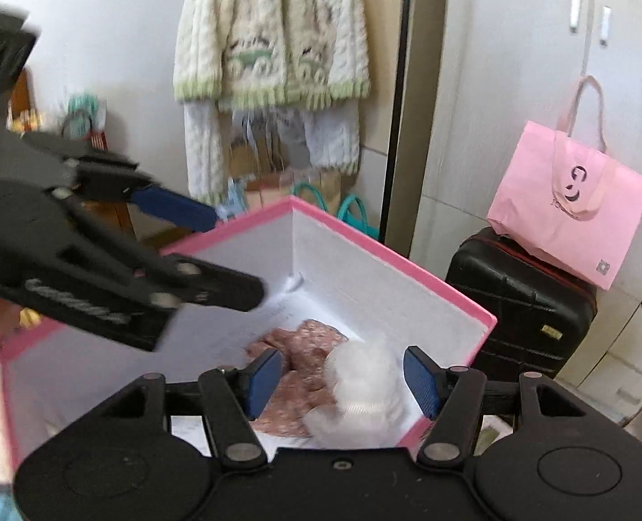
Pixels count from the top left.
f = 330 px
the surface at (x=286, y=12) depth (from camera): 71.4 centimetres.
real distance the surface at (x=81, y=405) to the surface at (x=182, y=174): 138.0 centimetres.
the surface at (x=81, y=405) depth: 21.3 centimetres.
the surface at (x=610, y=220) camera distance: 47.4 centimetres.
